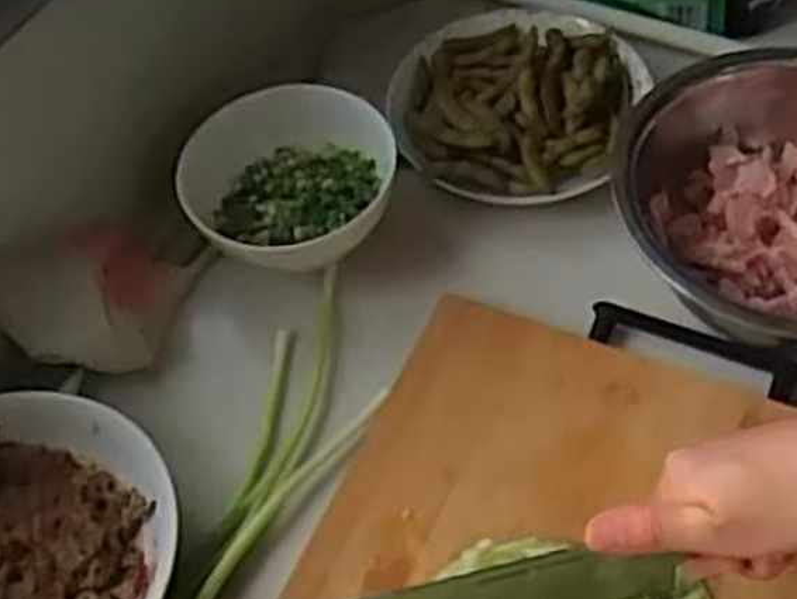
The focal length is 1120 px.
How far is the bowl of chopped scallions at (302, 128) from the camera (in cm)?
70.0
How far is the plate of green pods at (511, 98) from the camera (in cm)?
76.7
